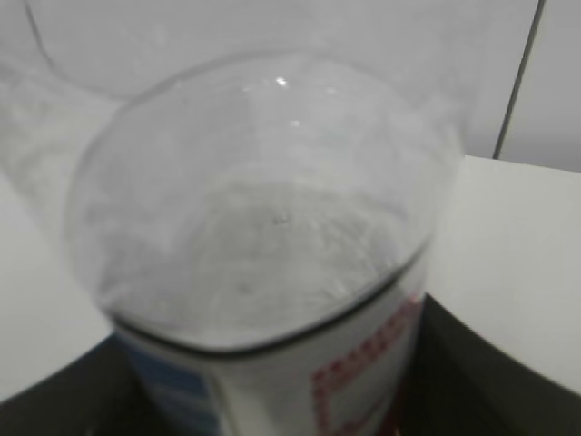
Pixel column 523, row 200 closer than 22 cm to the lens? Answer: No.
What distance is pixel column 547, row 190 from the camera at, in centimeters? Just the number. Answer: 28.3
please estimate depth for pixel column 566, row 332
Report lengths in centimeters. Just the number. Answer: 20.8
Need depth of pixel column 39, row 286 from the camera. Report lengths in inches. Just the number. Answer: 10.0
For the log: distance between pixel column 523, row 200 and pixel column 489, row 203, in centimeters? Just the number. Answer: 2.1
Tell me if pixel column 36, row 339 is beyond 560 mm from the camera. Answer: No.
